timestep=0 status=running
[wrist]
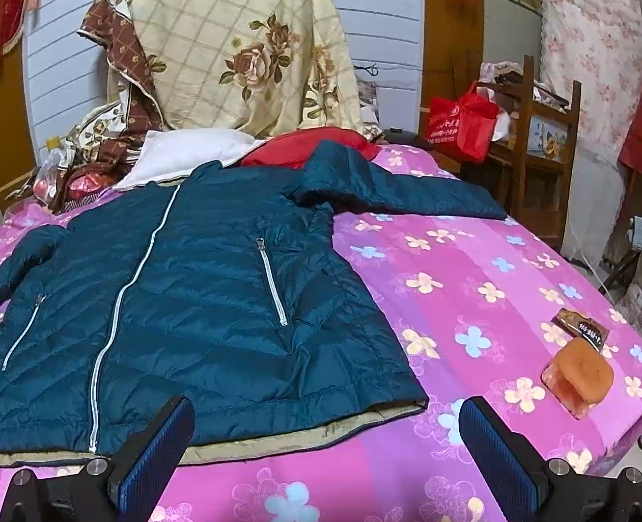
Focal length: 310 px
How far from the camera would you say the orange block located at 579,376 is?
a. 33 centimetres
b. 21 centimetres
b
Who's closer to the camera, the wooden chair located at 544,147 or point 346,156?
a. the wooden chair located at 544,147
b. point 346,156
b
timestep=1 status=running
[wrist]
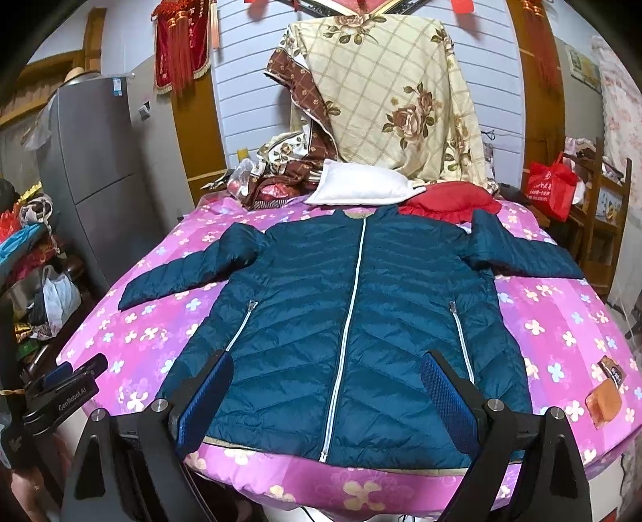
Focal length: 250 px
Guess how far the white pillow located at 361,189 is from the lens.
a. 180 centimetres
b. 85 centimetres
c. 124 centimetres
b
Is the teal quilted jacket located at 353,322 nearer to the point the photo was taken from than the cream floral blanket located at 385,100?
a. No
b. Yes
b
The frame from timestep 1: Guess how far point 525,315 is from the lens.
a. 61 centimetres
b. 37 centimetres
b
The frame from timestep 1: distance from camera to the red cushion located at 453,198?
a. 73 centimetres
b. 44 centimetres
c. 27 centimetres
a
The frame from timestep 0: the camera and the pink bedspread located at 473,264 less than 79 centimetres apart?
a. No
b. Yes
b
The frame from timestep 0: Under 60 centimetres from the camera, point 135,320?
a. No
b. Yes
b
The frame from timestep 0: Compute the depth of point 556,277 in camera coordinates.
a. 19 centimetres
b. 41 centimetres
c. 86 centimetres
b
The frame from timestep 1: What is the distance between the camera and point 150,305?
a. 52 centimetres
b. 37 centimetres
a
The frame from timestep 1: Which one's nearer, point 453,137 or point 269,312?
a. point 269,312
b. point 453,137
a
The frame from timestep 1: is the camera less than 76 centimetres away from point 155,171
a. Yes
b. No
b
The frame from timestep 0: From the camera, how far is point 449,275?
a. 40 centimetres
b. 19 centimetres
a
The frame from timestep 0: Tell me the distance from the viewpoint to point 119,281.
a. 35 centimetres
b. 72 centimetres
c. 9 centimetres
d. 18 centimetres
a
